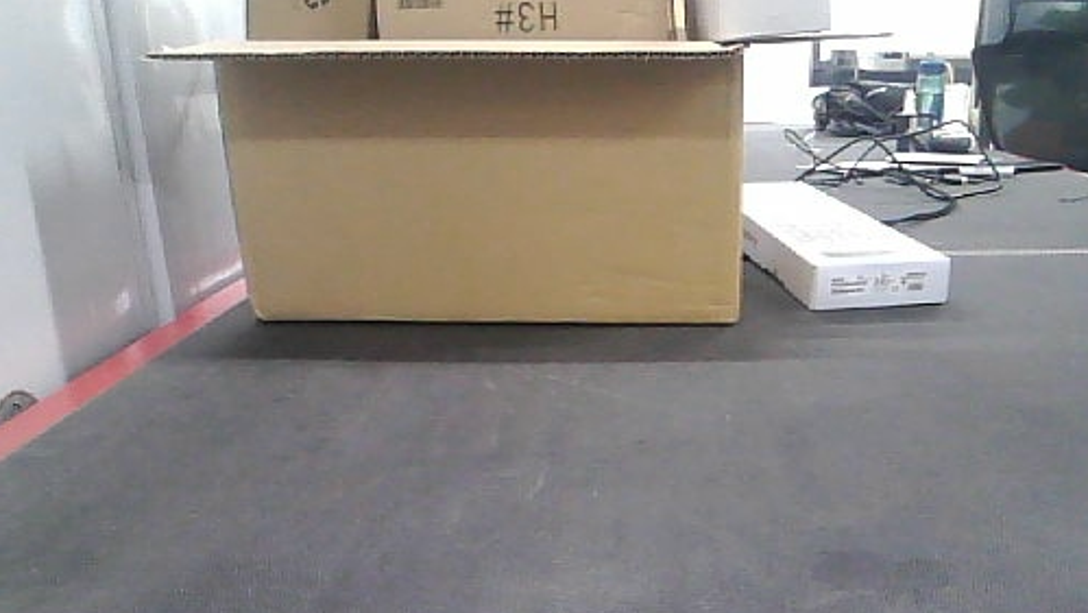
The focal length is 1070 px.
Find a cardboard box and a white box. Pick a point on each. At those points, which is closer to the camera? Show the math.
Cardboard box: pixel (421, 179), depth ≈ 94.3 cm
White box: pixel (829, 254), depth ≈ 108.1 cm
Comparison: 94.3 < 108.1
Closer: cardboard box
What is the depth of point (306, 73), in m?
0.906
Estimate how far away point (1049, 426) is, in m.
0.734
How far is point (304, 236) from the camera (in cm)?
96.8
